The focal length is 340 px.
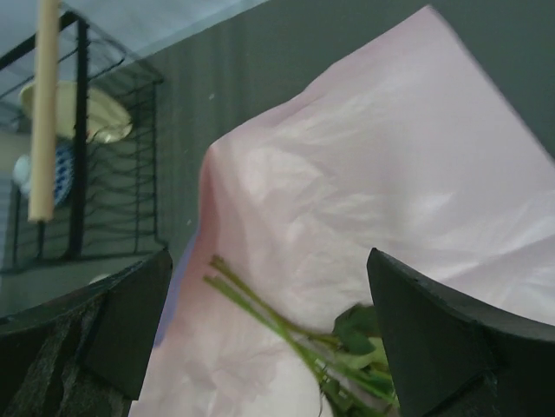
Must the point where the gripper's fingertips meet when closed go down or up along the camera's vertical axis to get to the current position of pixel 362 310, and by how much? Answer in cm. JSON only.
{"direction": "down", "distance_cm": 8.1}

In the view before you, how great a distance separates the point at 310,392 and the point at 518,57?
39.6 centimetres

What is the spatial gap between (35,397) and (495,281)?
1.121 ft

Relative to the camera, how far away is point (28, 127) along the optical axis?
689 millimetres

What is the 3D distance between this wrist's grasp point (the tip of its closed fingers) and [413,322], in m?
0.066

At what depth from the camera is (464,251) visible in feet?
1.043

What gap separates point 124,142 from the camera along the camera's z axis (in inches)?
22.06

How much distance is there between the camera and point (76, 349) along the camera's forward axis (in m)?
0.077

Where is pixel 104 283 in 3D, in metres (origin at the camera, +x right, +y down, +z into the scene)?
(-0.052, 0.021, 0.101)

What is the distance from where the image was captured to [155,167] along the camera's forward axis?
0.526 metres

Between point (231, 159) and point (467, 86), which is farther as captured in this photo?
point (231, 159)

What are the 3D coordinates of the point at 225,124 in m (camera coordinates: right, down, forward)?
(-0.073, -0.122, 0.477)

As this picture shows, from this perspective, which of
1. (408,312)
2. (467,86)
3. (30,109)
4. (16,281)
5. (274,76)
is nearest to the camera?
(408,312)

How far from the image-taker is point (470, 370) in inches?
2.87

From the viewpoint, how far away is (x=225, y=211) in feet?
1.485

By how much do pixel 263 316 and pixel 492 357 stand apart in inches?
13.97

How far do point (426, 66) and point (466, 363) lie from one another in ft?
1.186

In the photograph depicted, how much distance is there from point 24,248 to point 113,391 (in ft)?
2.333

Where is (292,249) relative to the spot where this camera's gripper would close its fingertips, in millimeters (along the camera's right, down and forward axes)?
(22, 25, 250)

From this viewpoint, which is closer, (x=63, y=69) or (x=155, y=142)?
(x=155, y=142)

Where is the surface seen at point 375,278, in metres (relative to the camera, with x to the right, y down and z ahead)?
(0.040, 0.027, 0.138)

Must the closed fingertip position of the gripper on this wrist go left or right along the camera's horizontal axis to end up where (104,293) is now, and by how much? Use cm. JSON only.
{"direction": "left", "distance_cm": 4.4}

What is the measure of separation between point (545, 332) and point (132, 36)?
2.147 feet

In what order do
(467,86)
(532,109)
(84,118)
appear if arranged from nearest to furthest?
1. (532,109)
2. (467,86)
3. (84,118)

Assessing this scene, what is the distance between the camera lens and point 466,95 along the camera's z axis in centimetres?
33.7

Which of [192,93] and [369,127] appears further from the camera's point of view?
[192,93]

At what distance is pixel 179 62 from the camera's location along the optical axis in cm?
54.2
